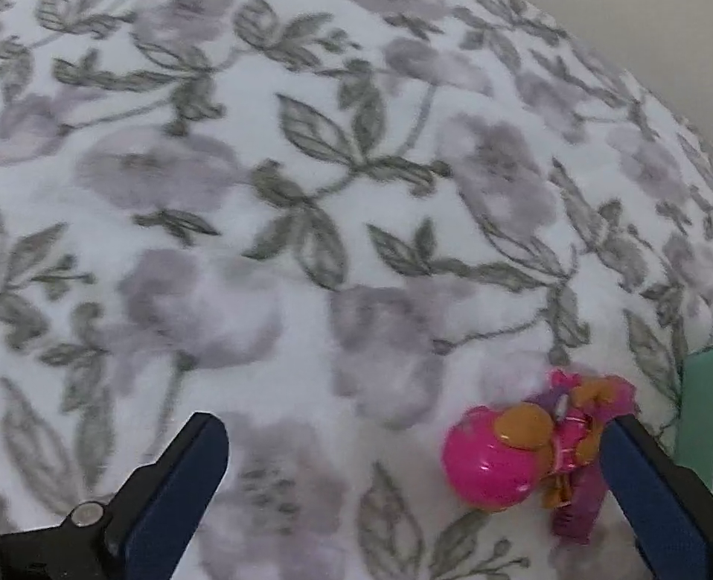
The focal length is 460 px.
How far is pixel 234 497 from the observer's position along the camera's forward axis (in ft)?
0.491

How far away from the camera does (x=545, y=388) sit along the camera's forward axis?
0.616 ft

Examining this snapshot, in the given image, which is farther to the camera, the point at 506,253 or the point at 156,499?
the point at 506,253

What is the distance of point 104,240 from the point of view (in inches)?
6.67

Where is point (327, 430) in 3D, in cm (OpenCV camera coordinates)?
(-1.1, 5.2, 16.5)

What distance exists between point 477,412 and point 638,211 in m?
0.176

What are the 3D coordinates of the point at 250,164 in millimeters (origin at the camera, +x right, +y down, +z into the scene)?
(-48, -55, 194)

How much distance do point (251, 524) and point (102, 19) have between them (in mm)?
280

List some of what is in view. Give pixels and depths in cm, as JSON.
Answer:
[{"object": "toy dog", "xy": [525, 456], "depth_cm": 14.0}]

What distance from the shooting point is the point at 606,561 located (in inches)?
6.47

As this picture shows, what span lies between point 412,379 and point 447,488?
0.046 metres

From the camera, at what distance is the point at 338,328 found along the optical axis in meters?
0.175

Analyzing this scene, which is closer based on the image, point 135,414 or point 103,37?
point 135,414

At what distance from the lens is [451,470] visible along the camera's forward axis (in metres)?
0.149

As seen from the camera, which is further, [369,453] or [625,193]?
[625,193]

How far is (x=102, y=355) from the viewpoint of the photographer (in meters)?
0.156

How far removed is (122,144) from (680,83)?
418 millimetres

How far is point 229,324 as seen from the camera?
0.169m
